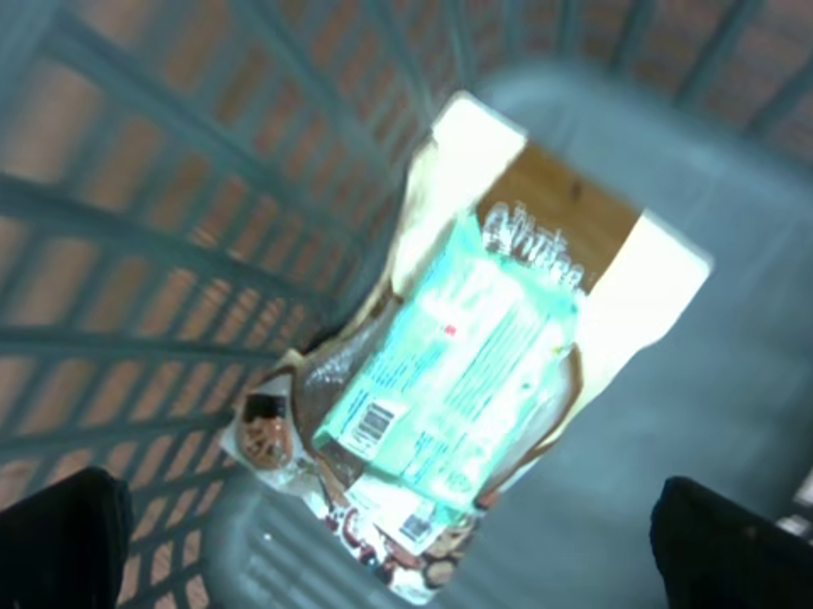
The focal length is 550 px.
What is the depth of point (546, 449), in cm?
28.0
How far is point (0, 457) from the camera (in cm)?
15.9
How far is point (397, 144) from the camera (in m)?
0.262
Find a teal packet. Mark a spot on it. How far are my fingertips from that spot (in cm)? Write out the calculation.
Where the fingertips would meet: at (380, 500), depth ≈ 9.5 cm
Teal packet: at (427, 416), depth ≈ 24.8 cm
Forward = object depth - fingertip depth = 24.8 - 9.5 = 15.3 cm
Right of the fingertips ≈ 2.0 cm
Down from the fingertips ≈ 1.6 cm
Distance = √(forward² + right² + down²) = √(15.3² + 2.0² + 1.6²) = 15.5 cm
